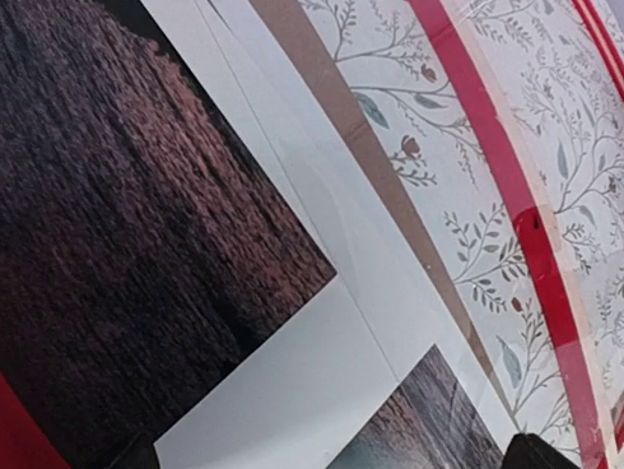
<question>Which one is more in the foreground, point (x=107, y=40) or point (x=375, y=231)?</question>
<answer>point (x=107, y=40)</answer>
<question>Need depth of point (x=45, y=175) from the camera. Round it.</question>
<answer>approx. 12 centimeters</answer>
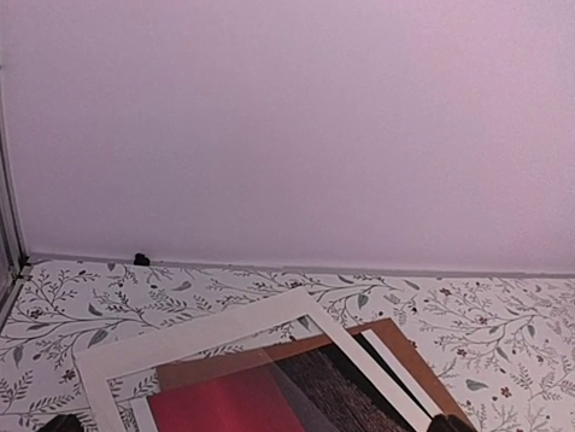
<question>Which one is more in the foreground, point (x=475, y=181) or point (x=521, y=5)?</question>
<answer>point (x=521, y=5)</answer>
<question>Need depth of point (x=383, y=38) from the camera. Round it.</question>
<answer>approx. 45 centimeters</answer>
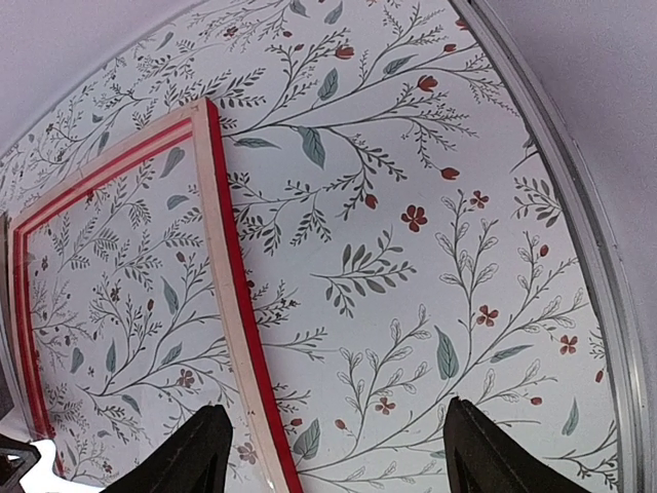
<question>Which one is more in the foreground, point (x=547, y=326) or point (x=82, y=106)?</question>
<answer>point (x=547, y=326)</answer>
<question>Need depth of point (x=357, y=385) from the camera. Round it.</question>
<answer>approx. 22 centimeters</answer>
